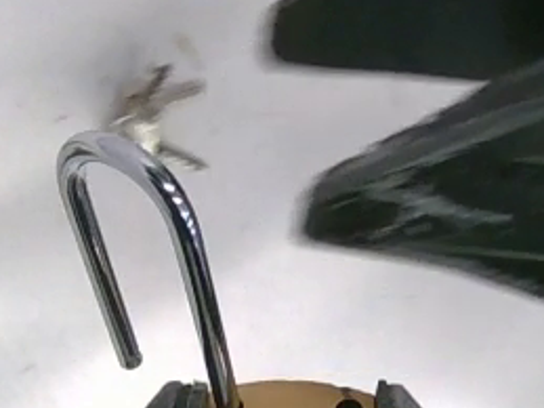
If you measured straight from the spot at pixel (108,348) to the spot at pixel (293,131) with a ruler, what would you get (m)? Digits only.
0.104

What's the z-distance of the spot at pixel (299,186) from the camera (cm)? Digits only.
30.4

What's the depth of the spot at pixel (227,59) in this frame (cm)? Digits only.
28.9

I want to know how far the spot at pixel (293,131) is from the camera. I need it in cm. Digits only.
30.4

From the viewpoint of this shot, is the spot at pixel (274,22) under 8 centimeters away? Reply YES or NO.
NO.

